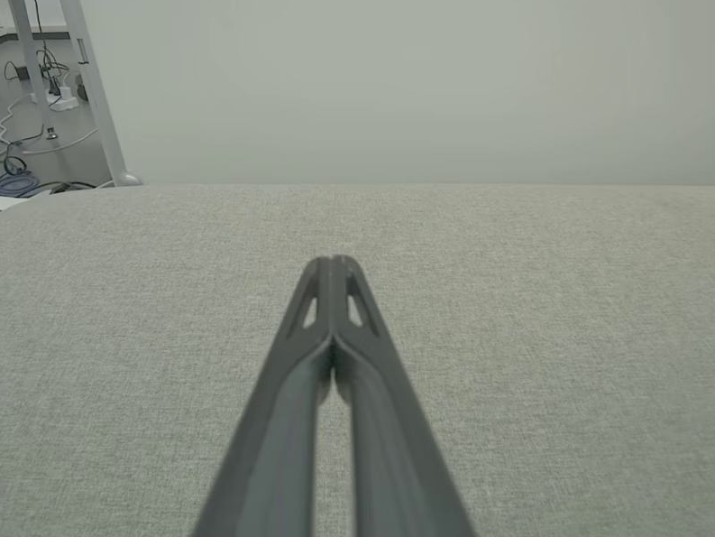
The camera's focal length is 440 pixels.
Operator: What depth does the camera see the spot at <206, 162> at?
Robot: 68.7 centimetres
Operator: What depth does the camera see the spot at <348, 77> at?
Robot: 60.4 centimetres
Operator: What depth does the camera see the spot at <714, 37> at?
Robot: 58.5 centimetres
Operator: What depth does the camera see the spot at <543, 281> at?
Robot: 33.6 centimetres
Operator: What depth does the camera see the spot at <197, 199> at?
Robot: 42.6 centimetres
